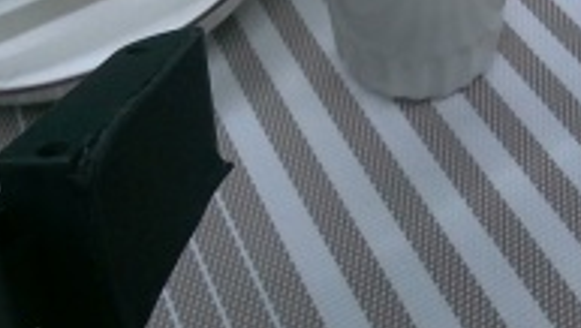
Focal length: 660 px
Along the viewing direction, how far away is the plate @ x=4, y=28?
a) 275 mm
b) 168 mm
a)
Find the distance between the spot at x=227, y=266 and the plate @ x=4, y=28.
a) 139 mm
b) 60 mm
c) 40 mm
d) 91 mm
a)
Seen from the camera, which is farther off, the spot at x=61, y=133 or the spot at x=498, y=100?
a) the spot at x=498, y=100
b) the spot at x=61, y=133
a)
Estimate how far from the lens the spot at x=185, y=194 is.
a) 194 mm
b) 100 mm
b)
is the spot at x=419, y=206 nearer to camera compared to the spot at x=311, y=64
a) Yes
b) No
a)
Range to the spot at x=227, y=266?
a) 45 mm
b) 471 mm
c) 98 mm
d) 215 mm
d)
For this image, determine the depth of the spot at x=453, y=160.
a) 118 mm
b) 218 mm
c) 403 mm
b)
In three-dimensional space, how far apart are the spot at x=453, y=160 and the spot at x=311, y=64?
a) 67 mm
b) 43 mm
a)
